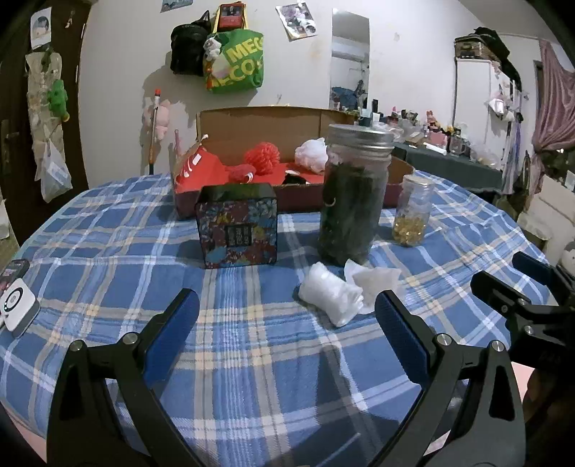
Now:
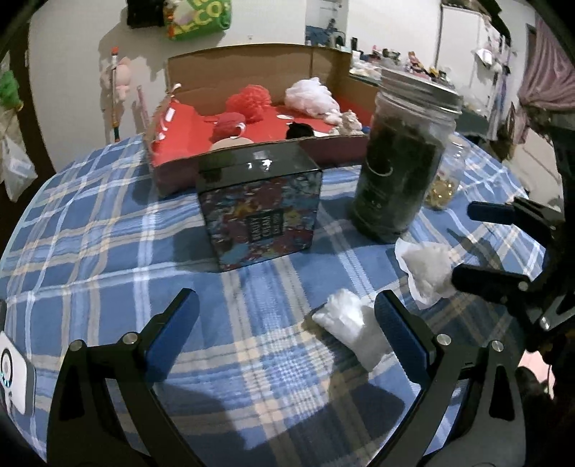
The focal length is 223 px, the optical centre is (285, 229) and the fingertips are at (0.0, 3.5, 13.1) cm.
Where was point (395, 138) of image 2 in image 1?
[339, 175]
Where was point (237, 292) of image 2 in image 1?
[212, 281]
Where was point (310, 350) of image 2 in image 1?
[250, 326]
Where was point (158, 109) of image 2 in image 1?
[187, 153]
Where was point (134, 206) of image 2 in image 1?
[157, 221]
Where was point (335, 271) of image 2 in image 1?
[289, 279]
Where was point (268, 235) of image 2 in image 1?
[241, 243]
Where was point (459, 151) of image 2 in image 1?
[424, 189]
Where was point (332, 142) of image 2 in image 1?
[314, 190]
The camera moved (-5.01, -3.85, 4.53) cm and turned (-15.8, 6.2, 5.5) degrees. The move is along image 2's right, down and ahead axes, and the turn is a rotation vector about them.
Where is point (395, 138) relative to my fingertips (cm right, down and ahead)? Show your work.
In image 1: (339, 175)
Lens distortion: too large to triangulate
Depth by eye ≈ 11.5 cm
Right of the camera ≈ 6.7 cm
Down from the camera ≈ -5.5 cm
From the fingertips = (right, down, depth) - fingertips = (6.7, -5.5, 11.5) - (0.0, 3.5, 13.1) = (6.7, -9.0, -1.6) cm
Between the fingers? no
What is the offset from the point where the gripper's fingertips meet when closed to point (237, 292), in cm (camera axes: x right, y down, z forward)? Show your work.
In image 1: (212, 281)
Lens distortion: small
With the camera's turn undone = (212, 281) rotated by (15.8, -6.2, -5.5) degrees = (189, 227)
Shift in y = 227 - 292 = -65 px
Pixels from centre = 227 - 229 = -2 px
Depth = (focal length · move down - pixels from centre · move ahead) / shift = (223 · (-3.85) - (-2) · 4.53) / (-65) = (-858.55 - (-9.06)) / (-65) = -849.49 / (-65) = 13.1 cm
Right of the camera ≈ -2.9 cm
Down from the camera ≈ 3.9 cm
From the fingertips = (right, down, depth) - fingertips = (-2.9, 3.9, 13.1) - (0.0, 3.5, 13.1) = (-2.9, 0.4, 0.0) cm
Between the fingers? maybe
